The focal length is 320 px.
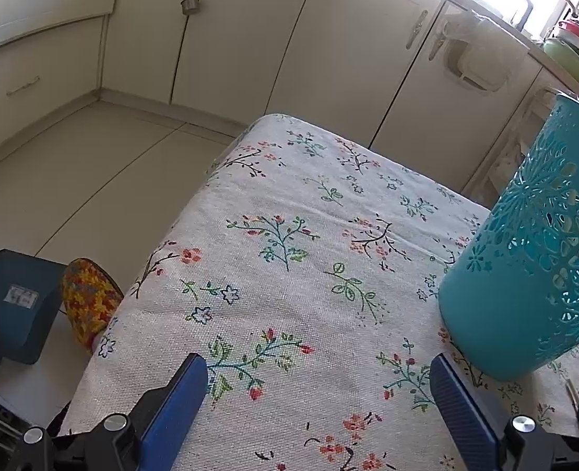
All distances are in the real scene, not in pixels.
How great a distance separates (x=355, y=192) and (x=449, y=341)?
0.458ft

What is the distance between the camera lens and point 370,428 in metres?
0.122

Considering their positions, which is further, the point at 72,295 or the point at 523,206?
the point at 72,295

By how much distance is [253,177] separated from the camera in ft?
0.749

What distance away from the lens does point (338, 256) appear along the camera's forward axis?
0.651 ft

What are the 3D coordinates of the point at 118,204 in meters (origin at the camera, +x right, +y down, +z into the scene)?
(-0.452, -0.092, 0.764)

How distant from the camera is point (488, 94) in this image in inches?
31.23

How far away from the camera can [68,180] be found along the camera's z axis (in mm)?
764

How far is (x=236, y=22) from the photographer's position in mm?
855

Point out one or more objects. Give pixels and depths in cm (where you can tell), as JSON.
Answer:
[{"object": "teal cut-out holder", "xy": [565, 255], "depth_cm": 11.1}, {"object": "blue dustpan", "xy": [6, 308]}, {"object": "floral tablecloth", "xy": [298, 255], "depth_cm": 18.8}, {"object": "patterned slipper", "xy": [90, 302], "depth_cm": 42.0}]

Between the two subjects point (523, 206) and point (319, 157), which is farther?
point (319, 157)

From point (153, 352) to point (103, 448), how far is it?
6.5cm

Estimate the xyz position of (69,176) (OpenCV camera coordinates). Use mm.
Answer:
(-648, -189, 776)

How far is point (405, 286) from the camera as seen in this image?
7.87 inches

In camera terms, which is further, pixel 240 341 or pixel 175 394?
pixel 240 341

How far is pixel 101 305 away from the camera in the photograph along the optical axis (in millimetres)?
423

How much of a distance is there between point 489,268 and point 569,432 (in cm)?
16.3

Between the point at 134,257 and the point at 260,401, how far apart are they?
643 mm
